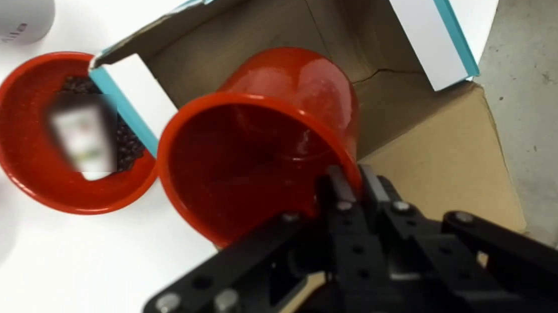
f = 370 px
Input: At what distance from the camera does the red bowl located at x=26, y=134 appear?
A. 381 mm B. 1083 mm C. 540 mm D. 765 mm
Output: A
Input: From this vantage point, how far off is the spot at x=485, y=126?
A. 243 mm B. 134 mm C. 74 mm
Output: A
Input: Along the viewing direction, how far away is the spot at x=555, y=191?
A. 2534 mm B. 1415 mm C. 4539 mm
Output: B
Input: What's farther from the viewpoint: the spot at x=19, y=16 or the spot at x=66, y=21?
A. the spot at x=66, y=21 B. the spot at x=19, y=16
Output: A
Input: Between the spot at x=204, y=27 and the spot at x=532, y=166, what's closest to the camera?
A. the spot at x=532, y=166 B. the spot at x=204, y=27
Output: B
